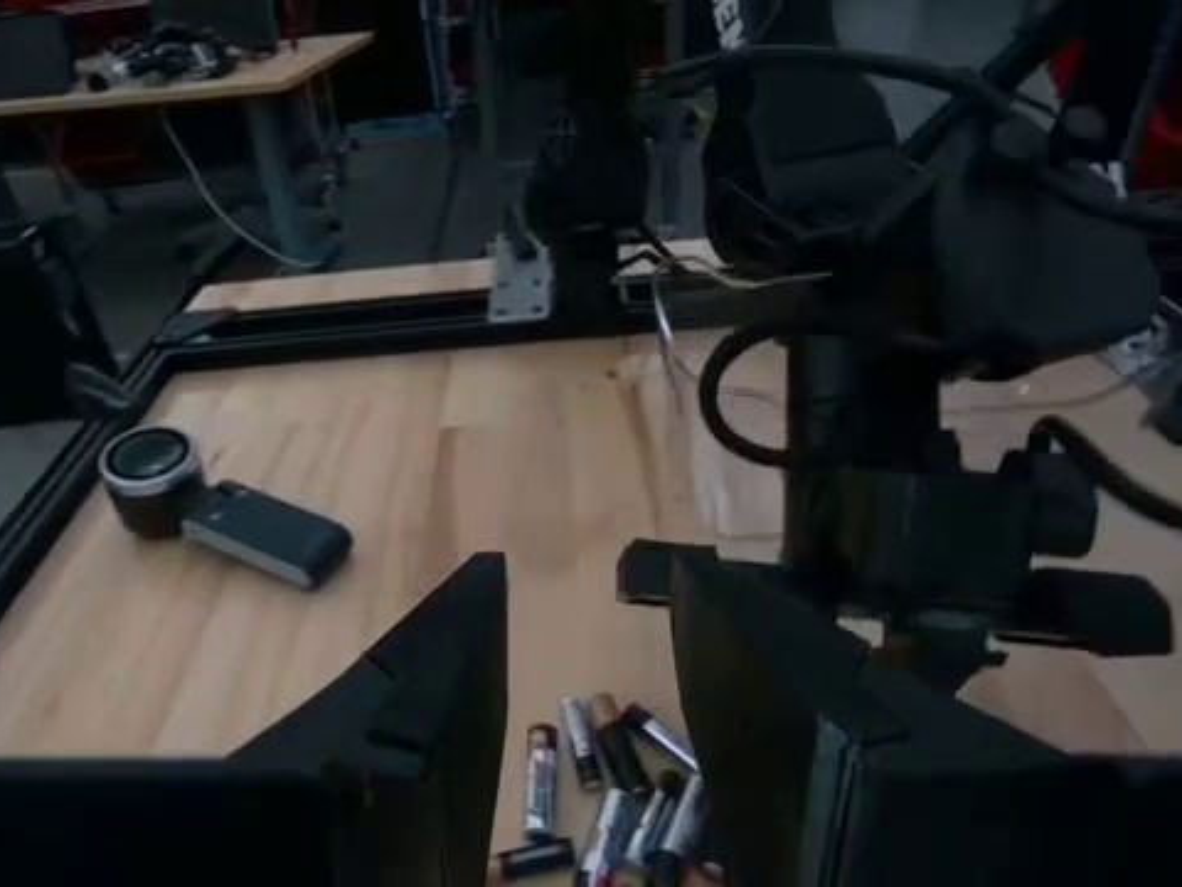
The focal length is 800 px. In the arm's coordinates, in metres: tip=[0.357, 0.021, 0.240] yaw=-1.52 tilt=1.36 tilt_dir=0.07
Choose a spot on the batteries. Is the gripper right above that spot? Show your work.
Batteries: pixel (604, 834)
Going straight down, the gripper lands: below the image
Offset right in the image ≈ 0.007 m
Offset up in the image ≈ 0.104 m
Image right, in the arm's axes = (cos(yaw), sin(yaw)) = (cos(-1.52), sin(-1.52)) = (0.051, -0.999)
Image up, in the arm's axes = (-sin(yaw), cos(yaw)) = (0.999, 0.051)
Move = offset right × image right + offset up × image up = 0.007 × (0.051, -0.999) + 0.104 × (0.999, 0.051) = (0.104, -0.002) m
Target = tip + move = (0.357, 0.021) + (0.104, -0.002) = (0.461, 0.019) m
Distance to move = √(0.104² + (-0.002)²) = 0.104 m
Lined up (within 0.02 m)? 0.104 ≥ 0.02, so no
